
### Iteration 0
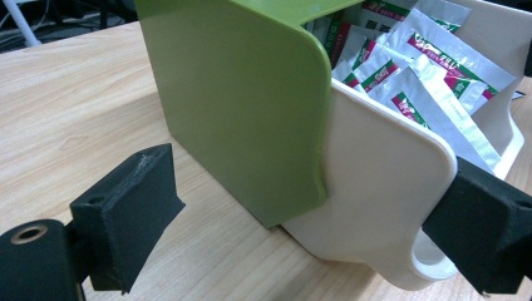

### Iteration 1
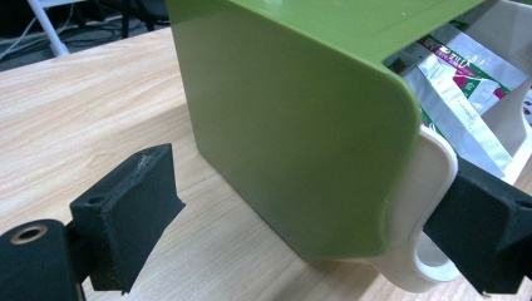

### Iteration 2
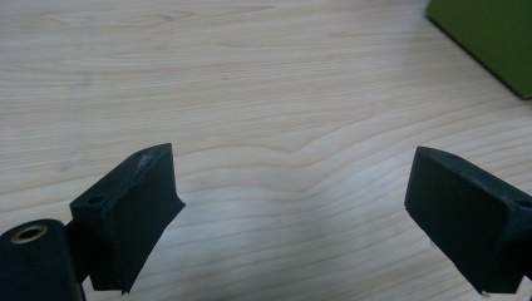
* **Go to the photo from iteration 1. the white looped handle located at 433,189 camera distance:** 7.2 centimeters.
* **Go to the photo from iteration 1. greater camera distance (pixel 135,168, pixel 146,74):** Pixel 146,74.
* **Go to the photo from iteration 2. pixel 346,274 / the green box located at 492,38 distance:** 20.7 centimeters.
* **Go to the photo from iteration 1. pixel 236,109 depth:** 13.5 centimeters.
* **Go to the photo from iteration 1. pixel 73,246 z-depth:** 6.1 centimeters.
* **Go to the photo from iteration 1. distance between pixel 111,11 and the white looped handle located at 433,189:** 217.9 centimeters.
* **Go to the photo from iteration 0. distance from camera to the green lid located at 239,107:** 12.6 centimeters.
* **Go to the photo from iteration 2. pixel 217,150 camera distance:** 15.5 centimeters.
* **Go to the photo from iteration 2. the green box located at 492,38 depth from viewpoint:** 20.0 centimeters.
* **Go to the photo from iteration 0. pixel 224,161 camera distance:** 17.0 centimeters.
